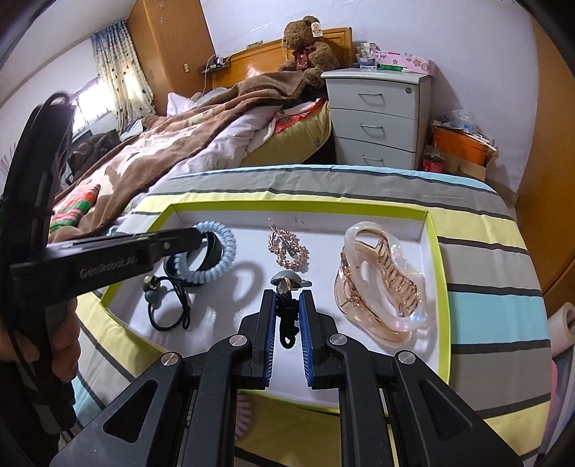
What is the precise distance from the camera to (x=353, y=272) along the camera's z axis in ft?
0.438

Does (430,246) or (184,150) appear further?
(184,150)

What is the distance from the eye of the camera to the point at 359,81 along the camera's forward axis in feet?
2.215

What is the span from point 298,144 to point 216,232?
0.752 meters

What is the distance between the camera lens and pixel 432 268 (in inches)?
5.29

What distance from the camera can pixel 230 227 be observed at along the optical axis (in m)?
0.235

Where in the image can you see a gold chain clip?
(287, 248)

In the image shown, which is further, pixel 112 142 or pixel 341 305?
pixel 112 142

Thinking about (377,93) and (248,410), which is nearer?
(248,410)

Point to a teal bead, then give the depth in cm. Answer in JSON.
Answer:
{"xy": [152, 296], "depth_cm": 17.6}

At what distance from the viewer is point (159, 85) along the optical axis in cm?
161.6

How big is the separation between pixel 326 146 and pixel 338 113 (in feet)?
0.667

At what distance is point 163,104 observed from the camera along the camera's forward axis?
1826mm

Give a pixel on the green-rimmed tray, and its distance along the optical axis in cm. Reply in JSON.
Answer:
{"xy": [441, 288], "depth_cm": 11.4}

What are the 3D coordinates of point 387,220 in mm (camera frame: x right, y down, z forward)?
(86, -12, 177)

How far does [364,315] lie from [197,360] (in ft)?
0.324

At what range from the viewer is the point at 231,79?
62.92 inches

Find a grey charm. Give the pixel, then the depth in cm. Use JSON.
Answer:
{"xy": [287, 284], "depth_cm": 12.9}

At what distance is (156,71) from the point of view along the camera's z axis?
147.3cm

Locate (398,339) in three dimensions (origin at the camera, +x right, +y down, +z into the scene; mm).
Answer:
(68, 64, 113)

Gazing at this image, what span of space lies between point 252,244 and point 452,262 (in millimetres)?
186
